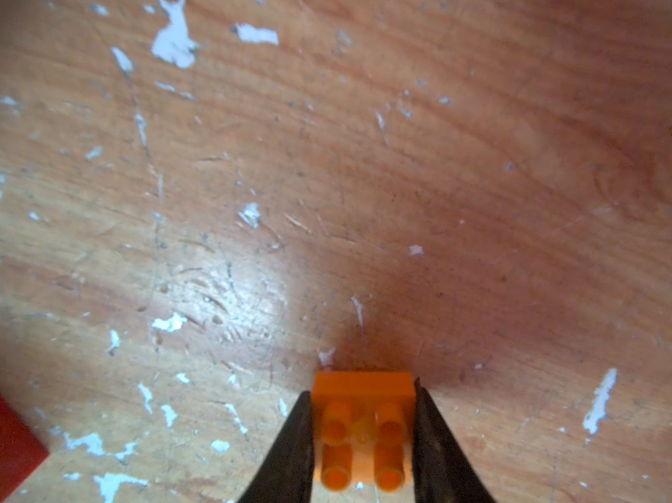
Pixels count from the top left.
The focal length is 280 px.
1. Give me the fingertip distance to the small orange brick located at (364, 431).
1 centimeter
